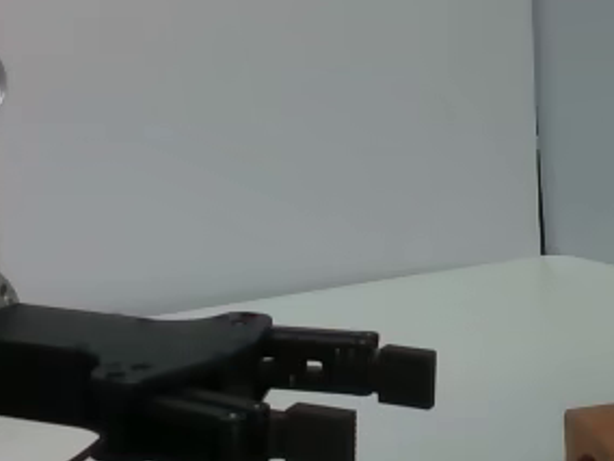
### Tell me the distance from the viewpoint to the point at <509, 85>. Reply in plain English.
Relative to the camera, the point at <509, 85> sits at a depth of 96.1 centimeters.

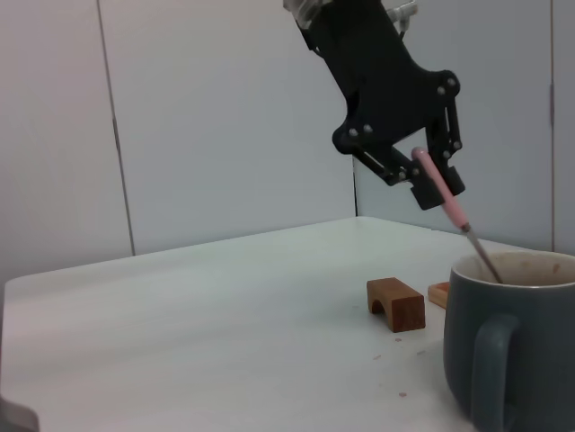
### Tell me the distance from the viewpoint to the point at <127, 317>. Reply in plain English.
Relative to the camera, the point at <127, 317> sits at a depth of 55.5 centimeters.

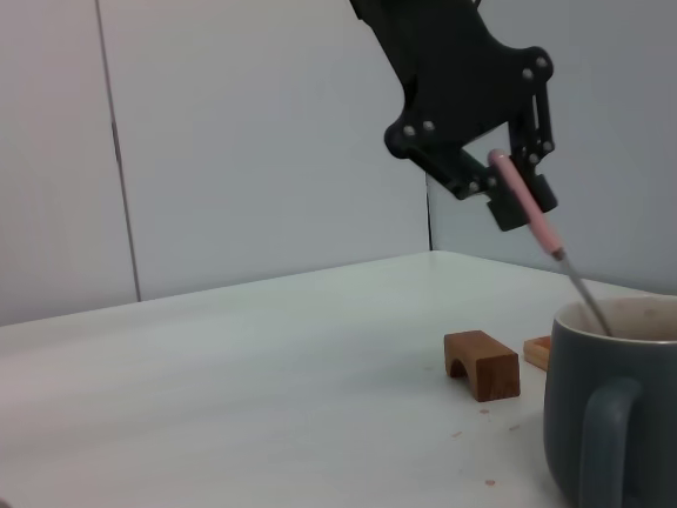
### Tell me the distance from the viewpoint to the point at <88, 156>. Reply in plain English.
Relative to the camera, the point at <88, 156> sits at a depth of 78.5 centimeters.

